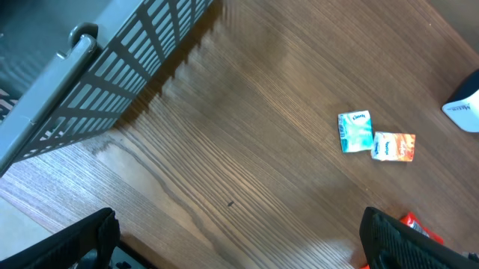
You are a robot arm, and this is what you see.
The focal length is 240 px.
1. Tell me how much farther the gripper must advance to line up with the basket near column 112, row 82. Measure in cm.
Still 18.0 centimetres.
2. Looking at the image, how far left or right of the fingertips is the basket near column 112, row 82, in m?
Just about 0.133 metres left.
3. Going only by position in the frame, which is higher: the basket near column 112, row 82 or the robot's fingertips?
The basket near column 112, row 82 is higher in the frame.
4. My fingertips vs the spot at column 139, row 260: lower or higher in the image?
In the image, the fingertips appear higher than the spot at column 139, row 260.
